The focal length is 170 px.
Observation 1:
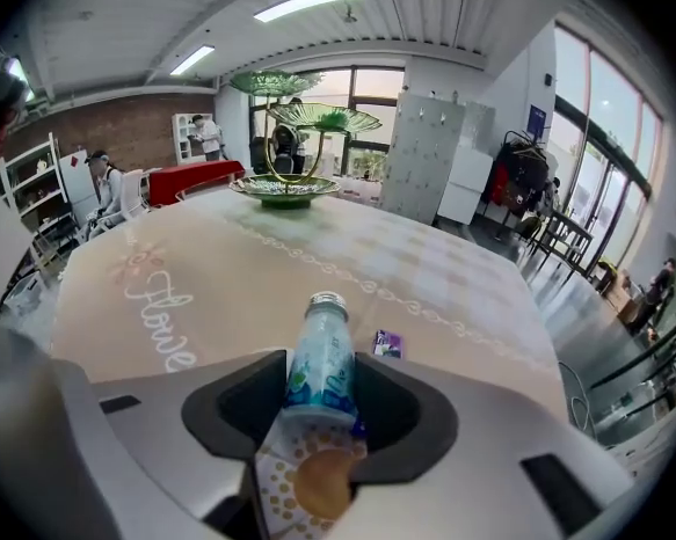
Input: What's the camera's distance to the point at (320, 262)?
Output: ~20.9 cm
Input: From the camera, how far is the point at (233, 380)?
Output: ~6.0 cm
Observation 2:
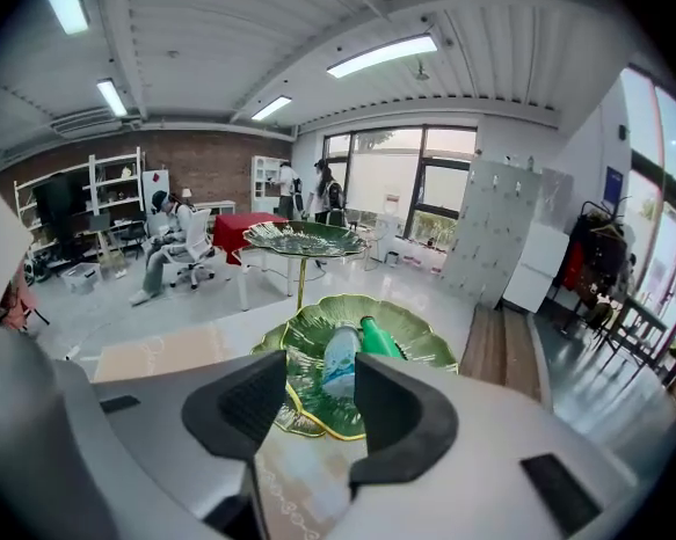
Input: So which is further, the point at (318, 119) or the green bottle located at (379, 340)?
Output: the point at (318, 119)
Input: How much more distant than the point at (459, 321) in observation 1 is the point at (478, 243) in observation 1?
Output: ~167.2 cm
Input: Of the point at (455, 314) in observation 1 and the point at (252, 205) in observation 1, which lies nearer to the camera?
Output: the point at (455, 314) in observation 1
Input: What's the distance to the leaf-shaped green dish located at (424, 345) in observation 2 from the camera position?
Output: ~20.8 cm
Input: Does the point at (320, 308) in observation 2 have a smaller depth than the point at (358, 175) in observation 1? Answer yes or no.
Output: yes
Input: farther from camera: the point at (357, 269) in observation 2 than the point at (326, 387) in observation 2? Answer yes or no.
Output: yes
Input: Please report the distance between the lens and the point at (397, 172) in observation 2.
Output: ~316.1 cm
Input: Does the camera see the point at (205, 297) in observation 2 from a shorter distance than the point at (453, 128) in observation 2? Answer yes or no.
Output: yes
